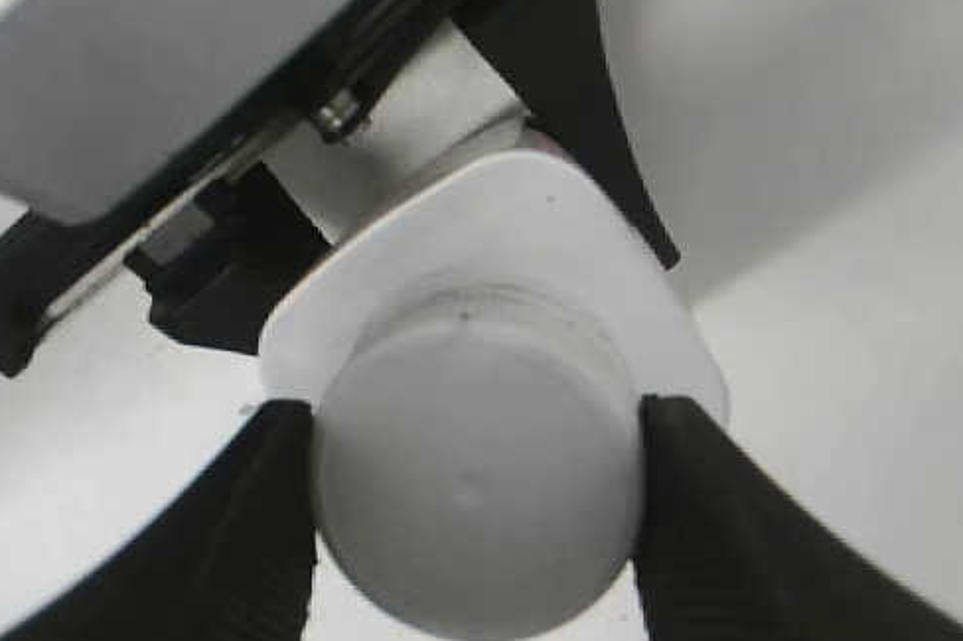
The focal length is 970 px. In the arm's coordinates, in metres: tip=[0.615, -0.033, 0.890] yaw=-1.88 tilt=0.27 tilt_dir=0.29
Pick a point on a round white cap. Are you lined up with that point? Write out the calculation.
Round white cap: at (474, 472)
Spot straight below the gripper: (479, 471)
Gap right in the image ≈ 0.001 m
Gap up in the image ≈ 0.006 m
Image right, in the arm's axes = (cos(yaw), sin(yaw)) = (cos(-1.88), sin(-1.88)) = (-0.304, -0.953)
Image up, in the arm's axes = (-sin(yaw), cos(yaw)) = (0.953, -0.304)
Move = gap right × image right + gap up × image up = 0.001 × (-0.304, -0.953) + 0.006 × (0.953, -0.304) = (0.005, -0.003) m
Goal = tip + move = (0.615, -0.033) + (0.005, -0.003) = (0.620, -0.036) m
Distance to move = √(0.005² + (-0.003)²) = 0.006 m
Lined up (within 0.02 m)? 0.006 < 0.02, so yes
